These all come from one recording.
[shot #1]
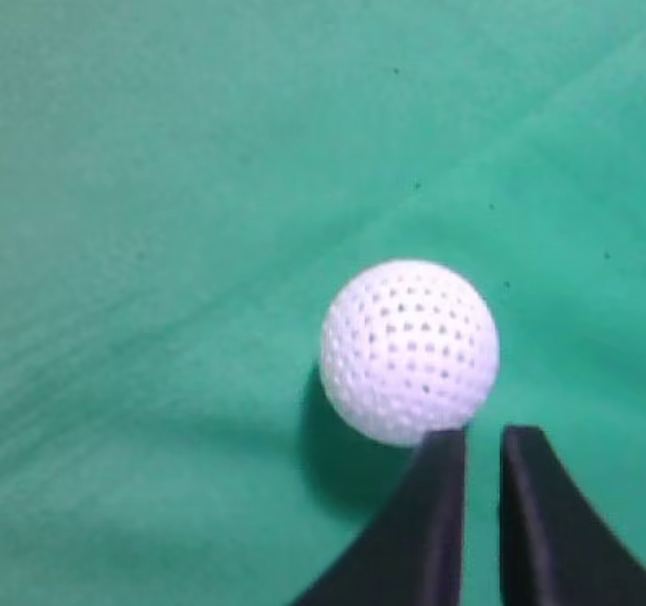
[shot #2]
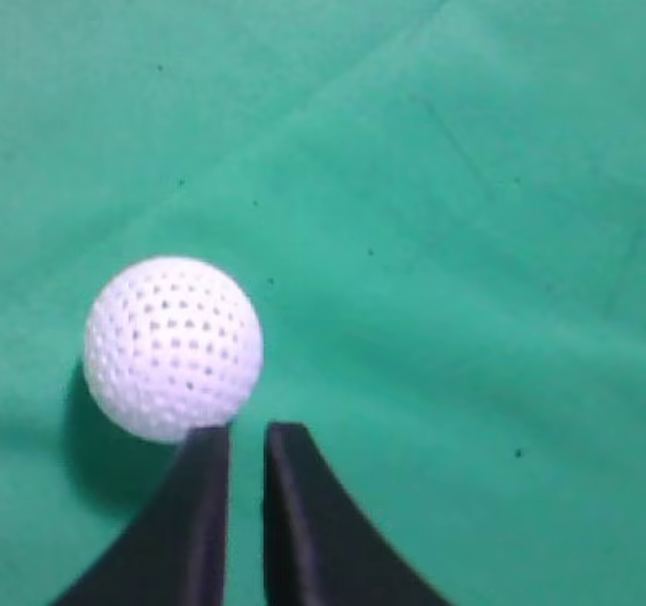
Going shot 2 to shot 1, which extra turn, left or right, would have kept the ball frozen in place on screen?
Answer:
right
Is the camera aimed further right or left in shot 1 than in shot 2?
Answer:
left
